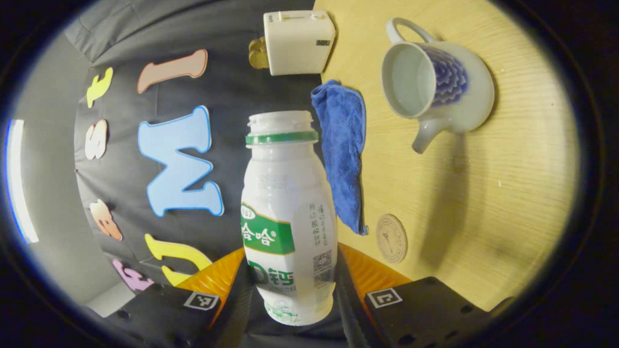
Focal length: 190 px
camera distance the spot at (162, 269) minus the spot at (373, 56) = 11.8 inches
the spot at (270, 124) vs the spot at (250, 109) closest = the spot at (270, 124)
nearest pick (the spot at (315, 257), the spot at (161, 121)) = the spot at (315, 257)
estimated depth of the spot at (154, 175) = 20.2 inches
distance between the spot at (250, 109) and the spot at (161, 121) = 13.3 inches
